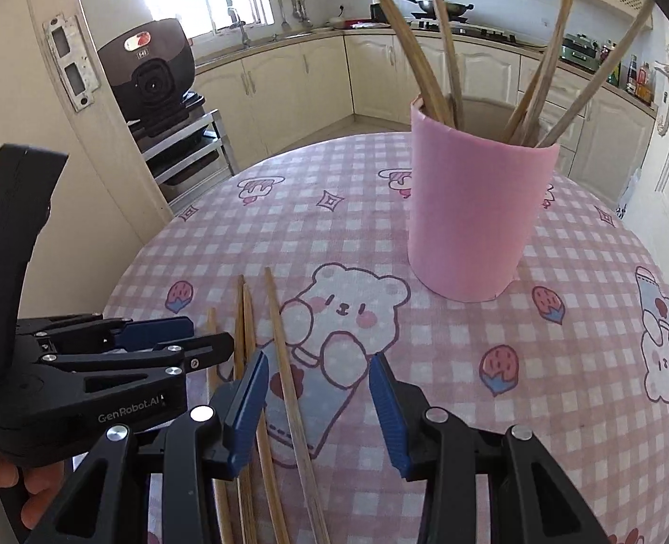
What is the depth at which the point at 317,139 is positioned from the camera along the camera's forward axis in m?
1.892

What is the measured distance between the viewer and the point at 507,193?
111mm

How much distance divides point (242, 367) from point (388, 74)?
203.9 centimetres

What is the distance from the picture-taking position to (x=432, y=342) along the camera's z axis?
159mm

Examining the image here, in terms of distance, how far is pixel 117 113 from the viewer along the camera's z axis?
0.789 feet

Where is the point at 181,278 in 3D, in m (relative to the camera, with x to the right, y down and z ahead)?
(-0.125, 0.004, 0.218)

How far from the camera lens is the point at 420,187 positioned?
0.146 metres

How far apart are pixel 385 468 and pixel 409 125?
208.3 centimetres

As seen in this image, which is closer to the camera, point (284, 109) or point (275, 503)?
point (275, 503)

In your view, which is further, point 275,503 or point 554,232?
point 554,232

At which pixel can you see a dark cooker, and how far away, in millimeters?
[152, 66], 494 millimeters

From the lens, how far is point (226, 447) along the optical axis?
0.060 metres

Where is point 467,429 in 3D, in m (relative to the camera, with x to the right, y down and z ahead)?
(0.038, 0.043, 0.067)

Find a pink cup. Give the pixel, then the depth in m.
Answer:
[475,213], 0.126 m

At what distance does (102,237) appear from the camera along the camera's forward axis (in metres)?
0.281

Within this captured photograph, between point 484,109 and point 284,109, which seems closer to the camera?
point 484,109

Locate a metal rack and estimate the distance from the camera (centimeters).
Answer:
[185, 147], 73.0 centimeters

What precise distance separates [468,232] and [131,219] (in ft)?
1.235

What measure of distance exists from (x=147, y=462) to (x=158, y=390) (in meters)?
0.035

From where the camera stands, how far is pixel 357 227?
23.0cm
